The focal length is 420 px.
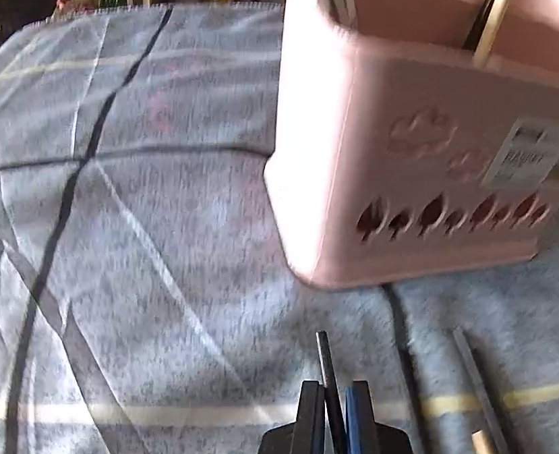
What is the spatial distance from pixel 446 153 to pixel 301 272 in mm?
81

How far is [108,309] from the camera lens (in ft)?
0.536

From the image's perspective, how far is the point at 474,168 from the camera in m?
0.148

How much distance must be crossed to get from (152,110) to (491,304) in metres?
0.239

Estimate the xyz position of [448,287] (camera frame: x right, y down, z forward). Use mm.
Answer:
(79, 27, 182)

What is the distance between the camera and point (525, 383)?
14.9 cm

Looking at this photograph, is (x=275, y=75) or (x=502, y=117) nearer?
(x=502, y=117)

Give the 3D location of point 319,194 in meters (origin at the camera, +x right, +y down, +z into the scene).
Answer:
(0.015, -0.012, 0.158)

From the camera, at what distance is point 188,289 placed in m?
0.173

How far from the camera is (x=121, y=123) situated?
0.257 m

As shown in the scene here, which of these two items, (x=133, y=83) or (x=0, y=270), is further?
(x=133, y=83)

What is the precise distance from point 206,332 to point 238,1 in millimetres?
1430

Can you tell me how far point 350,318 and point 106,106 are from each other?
22.5 cm

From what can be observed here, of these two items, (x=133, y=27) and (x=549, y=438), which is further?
(x=133, y=27)

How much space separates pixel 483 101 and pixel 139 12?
1.438 feet

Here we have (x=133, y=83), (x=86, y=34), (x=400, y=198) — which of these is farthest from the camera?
(x=86, y=34)

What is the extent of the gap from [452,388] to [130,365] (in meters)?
0.129

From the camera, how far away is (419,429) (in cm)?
13.6

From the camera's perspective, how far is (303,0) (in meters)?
0.132

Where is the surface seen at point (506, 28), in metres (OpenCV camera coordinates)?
(0.094, -0.091, 0.147)

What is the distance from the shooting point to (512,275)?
0.191m

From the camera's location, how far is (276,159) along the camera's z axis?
8.63 inches

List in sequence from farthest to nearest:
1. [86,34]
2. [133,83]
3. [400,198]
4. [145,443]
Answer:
[86,34]
[133,83]
[400,198]
[145,443]
